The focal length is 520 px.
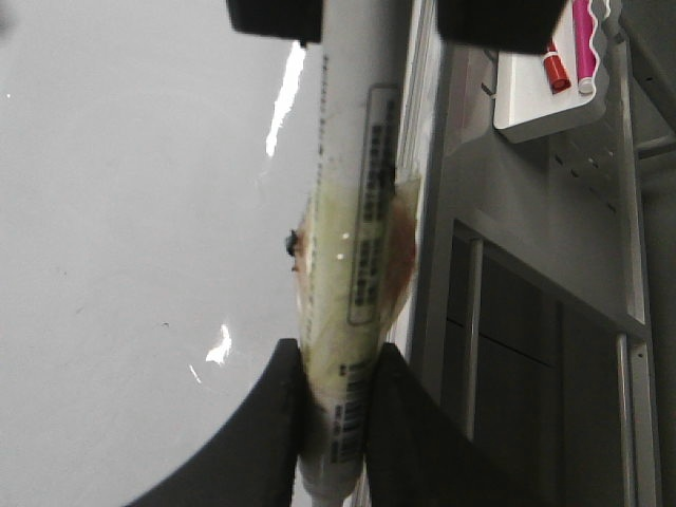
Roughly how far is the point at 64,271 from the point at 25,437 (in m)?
0.075

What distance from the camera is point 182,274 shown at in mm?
264

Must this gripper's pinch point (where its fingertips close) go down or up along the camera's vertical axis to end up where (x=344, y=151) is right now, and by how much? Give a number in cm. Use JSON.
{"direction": "up", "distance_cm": 4.6}

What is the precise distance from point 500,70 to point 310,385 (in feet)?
1.489

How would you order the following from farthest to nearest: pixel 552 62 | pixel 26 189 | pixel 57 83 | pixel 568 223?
pixel 568 223 > pixel 552 62 > pixel 57 83 > pixel 26 189

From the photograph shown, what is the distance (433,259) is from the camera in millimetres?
343

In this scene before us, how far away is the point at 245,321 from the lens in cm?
26.2

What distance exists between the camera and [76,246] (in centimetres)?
25.8

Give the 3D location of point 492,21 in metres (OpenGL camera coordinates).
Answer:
(0.021, 0.029, -0.071)

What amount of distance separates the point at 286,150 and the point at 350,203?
0.217 metres

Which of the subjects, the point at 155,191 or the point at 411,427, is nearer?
the point at 411,427

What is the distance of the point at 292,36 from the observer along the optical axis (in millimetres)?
93

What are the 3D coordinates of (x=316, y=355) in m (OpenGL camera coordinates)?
(-0.004, -0.024, -0.101)

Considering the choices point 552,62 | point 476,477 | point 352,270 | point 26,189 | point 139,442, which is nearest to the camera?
point 476,477

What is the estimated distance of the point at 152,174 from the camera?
27.8 cm

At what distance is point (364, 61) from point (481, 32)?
1.7cm

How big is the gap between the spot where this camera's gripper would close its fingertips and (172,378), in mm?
156

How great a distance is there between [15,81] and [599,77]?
1.340ft

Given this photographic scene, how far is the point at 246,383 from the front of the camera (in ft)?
0.828

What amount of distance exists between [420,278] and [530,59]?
301 mm

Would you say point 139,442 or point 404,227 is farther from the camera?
point 139,442

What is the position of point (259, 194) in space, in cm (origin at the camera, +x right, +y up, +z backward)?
(-4.4, 2.1, -28.7)

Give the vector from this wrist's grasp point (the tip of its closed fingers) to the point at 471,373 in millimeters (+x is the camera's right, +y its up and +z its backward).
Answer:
(93, -65, -247)

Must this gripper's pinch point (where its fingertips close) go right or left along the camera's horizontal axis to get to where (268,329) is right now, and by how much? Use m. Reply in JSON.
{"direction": "left", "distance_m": 0.035}

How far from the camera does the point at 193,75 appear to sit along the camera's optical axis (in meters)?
0.303

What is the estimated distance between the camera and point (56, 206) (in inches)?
10.34

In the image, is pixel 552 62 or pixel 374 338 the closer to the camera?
pixel 374 338
